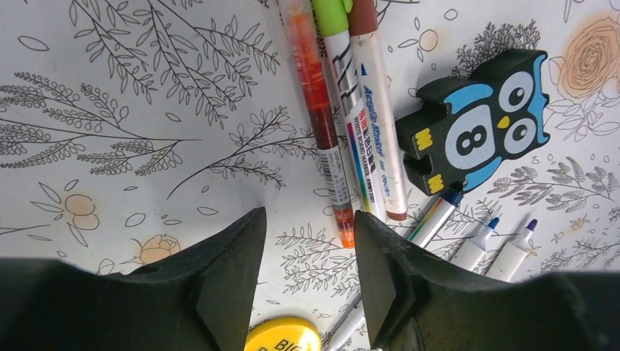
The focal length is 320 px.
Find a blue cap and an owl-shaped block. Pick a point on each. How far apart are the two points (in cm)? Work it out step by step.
Blue cap: at (450, 195), depth ≈ 16.6 cm
Owl-shaped block: at (474, 128), depth ≈ 13.9 cm
Gap across the image ≈ 3.1 cm
Depth gap = 16.6 − 13.9 = 2.7 cm
Distance = √(gap across the image² + depth gap²) = √(3.1² + 2.7²) = 4.1 cm
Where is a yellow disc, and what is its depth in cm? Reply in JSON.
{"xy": [285, 334], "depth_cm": 18.4}
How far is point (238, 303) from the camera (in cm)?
10.3
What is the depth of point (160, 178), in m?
0.13
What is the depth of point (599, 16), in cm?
15.2
